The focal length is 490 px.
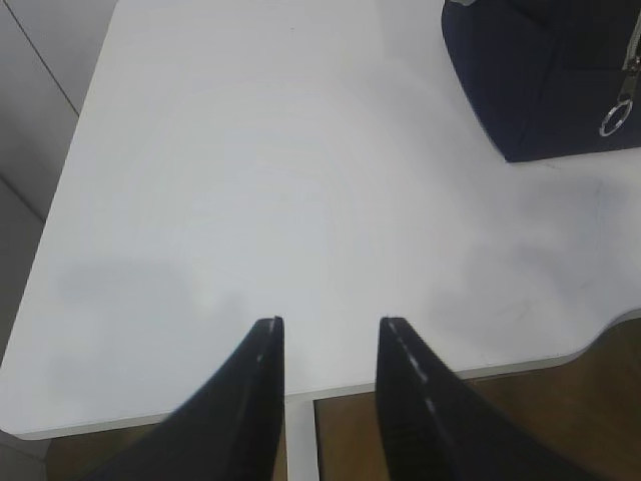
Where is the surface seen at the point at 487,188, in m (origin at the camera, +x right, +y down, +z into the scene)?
(0.127, -0.027, 0.375)

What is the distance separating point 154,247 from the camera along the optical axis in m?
0.359

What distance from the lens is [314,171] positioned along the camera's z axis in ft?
1.300

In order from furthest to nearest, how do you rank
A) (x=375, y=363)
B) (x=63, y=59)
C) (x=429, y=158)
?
(x=63, y=59) > (x=429, y=158) > (x=375, y=363)

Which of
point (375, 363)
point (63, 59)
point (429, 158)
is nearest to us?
point (375, 363)

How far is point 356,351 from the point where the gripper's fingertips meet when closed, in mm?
184

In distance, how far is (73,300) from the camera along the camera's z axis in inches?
13.20

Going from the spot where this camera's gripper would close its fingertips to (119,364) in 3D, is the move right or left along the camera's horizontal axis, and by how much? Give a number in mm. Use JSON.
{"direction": "left", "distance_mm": 125}

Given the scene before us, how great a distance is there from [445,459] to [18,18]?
2.574 feet

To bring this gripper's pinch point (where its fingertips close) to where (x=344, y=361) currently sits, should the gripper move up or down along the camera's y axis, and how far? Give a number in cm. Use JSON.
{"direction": "down", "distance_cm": 4.6}

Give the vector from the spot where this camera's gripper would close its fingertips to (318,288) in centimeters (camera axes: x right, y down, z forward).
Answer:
(-0.4, 0.7, 20.8)

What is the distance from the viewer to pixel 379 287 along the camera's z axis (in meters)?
0.326

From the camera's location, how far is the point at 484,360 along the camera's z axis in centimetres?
29.0

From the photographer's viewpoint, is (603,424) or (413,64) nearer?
(413,64)

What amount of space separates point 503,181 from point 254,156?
0.653 ft

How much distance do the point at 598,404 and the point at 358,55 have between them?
0.708 m

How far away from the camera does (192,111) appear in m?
0.455

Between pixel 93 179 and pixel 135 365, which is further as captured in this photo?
pixel 93 179

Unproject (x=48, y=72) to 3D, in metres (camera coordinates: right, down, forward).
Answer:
(-0.397, -0.222, 0.727)

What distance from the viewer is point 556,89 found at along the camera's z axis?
1.099 ft

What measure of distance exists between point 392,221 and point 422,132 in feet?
0.329

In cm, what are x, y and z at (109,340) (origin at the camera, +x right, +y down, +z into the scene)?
(-13.3, 7.3, 31.5)

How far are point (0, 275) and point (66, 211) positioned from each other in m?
0.474

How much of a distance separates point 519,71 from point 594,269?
0.478ft

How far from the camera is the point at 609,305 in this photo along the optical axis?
12.13 inches

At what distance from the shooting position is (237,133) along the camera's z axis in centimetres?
43.1

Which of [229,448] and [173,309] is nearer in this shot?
[229,448]
